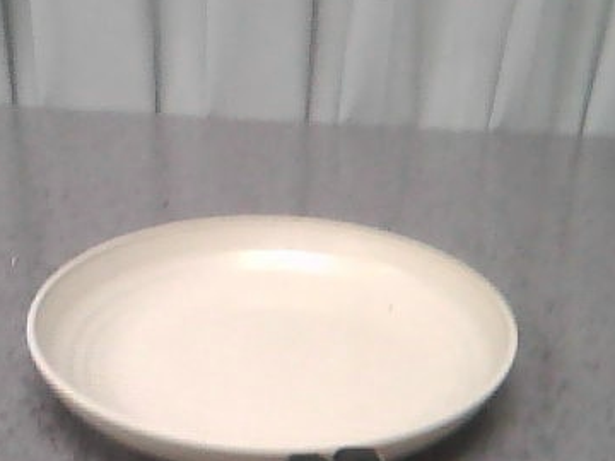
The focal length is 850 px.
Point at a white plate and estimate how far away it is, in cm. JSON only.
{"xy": [222, 344], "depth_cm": 36.8}
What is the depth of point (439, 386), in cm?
34.3
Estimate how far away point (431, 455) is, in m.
0.31
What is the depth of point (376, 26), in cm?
70.1
